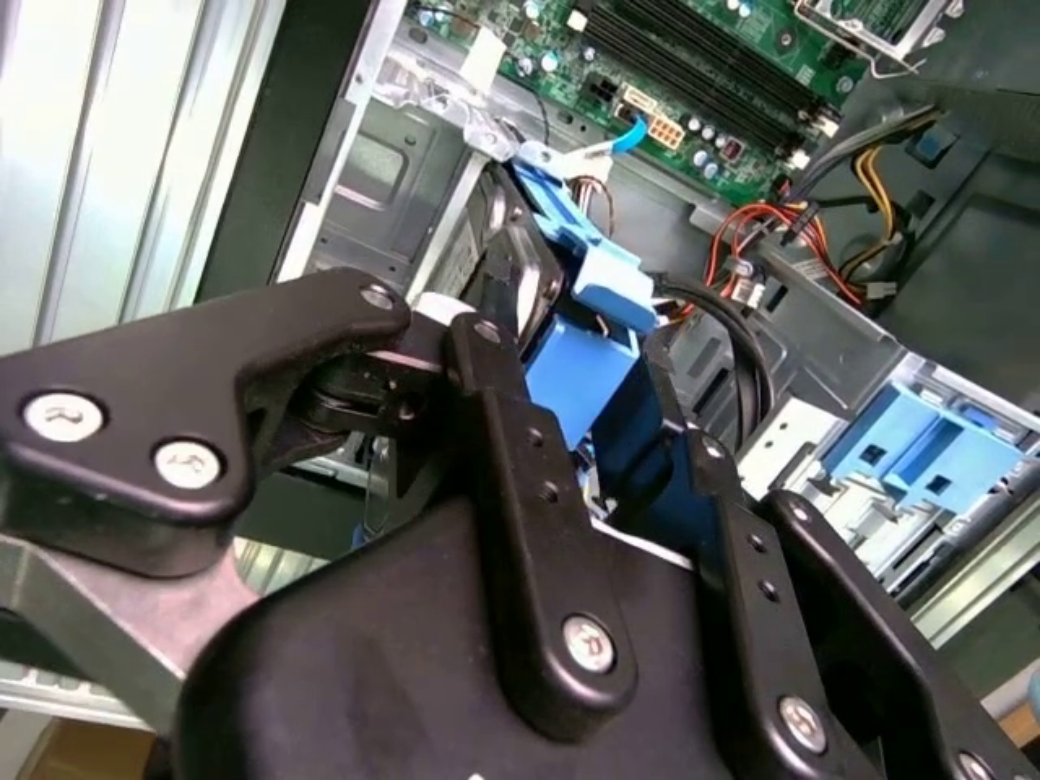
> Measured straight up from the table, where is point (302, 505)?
approximately 6.7 inches
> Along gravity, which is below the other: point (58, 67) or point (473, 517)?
point (58, 67)
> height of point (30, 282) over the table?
approximately 0.0 inches
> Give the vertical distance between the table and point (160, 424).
approximately 12.1 inches
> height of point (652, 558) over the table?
approximately 11.8 inches
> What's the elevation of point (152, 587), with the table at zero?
approximately 12.5 inches
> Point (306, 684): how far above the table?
approximately 13.0 inches
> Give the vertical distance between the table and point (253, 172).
approximately 6.8 inches
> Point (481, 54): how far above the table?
approximately 2.7 inches
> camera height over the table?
approximately 14.4 inches
